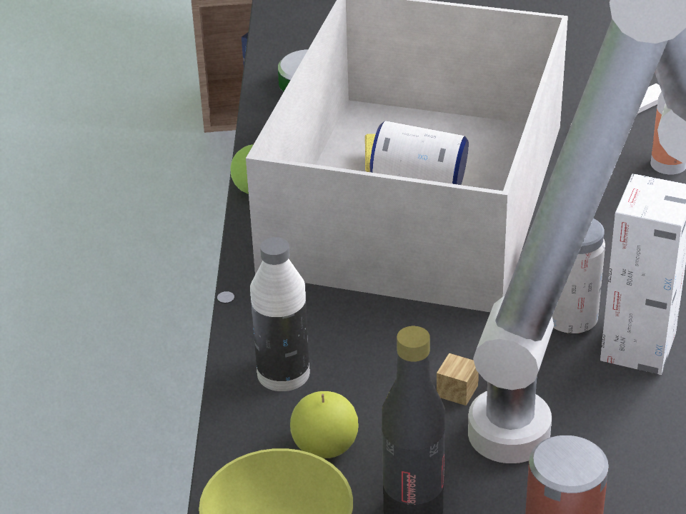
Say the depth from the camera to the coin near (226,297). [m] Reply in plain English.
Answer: About 1.83 meters.
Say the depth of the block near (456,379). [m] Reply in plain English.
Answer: 1.66 meters, roughly.
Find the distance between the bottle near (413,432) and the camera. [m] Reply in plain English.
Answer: Maybe 1.45 meters.
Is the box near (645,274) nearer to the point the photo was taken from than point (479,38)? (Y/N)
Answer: Y.
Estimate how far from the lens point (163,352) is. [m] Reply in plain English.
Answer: Around 2.92 meters.
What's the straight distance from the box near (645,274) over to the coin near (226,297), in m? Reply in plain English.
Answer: Around 0.50 meters, point to point.
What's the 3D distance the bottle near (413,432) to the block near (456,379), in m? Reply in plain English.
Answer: Just about 0.22 meters.
